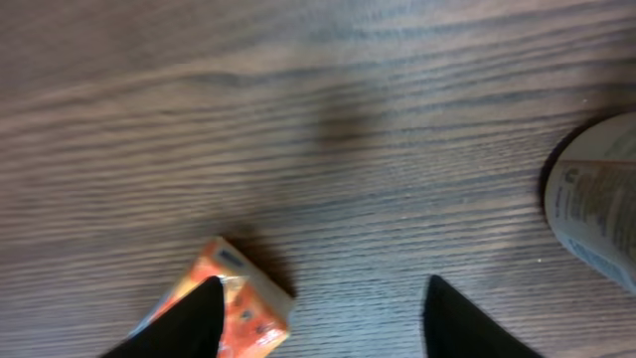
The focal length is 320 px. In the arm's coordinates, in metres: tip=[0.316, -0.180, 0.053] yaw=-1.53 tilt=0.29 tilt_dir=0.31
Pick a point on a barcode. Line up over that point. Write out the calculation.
Barcode: at (608, 268)
Spot straight below the gripper: (326, 228)
Error right in the image ≈ 0.100 m
Error up in the image ≈ 0.001 m
Image right, in the arm's axes = (cos(yaw), sin(yaw)) = (cos(-1.53), sin(-1.53)) = (0.041, -0.999)
Image up, in the arm's axes = (-sin(yaw), cos(yaw)) = (0.999, 0.041)
Move = error right × image right + error up × image up = 0.100 × (0.041, -0.999) + 0.001 × (0.999, 0.041) = (0.005, -0.100) m
New position = tip + move = (0.316, -0.180) + (0.005, -0.100) = (0.321, -0.280) m
Length of the move = √(0.005² + (-0.100)²) = 0.100 m
Lined up to begin with (within 0.02 m)? 0.100 ≥ 0.02, so no
